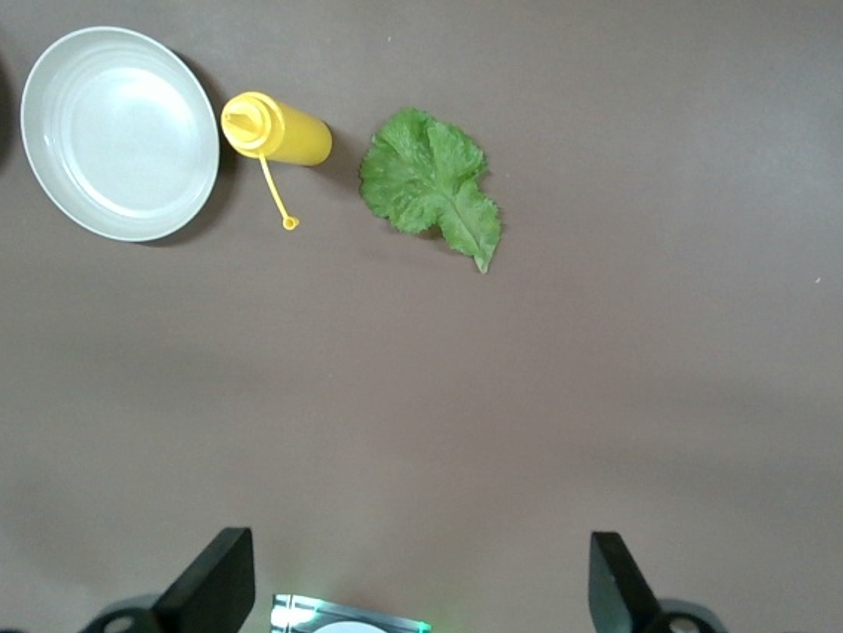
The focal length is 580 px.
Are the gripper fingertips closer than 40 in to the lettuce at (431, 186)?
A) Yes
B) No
A) Yes
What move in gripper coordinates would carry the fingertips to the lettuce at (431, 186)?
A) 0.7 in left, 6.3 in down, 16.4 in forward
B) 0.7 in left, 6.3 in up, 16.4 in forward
B) 0.7 in left, 6.3 in up, 16.4 in forward
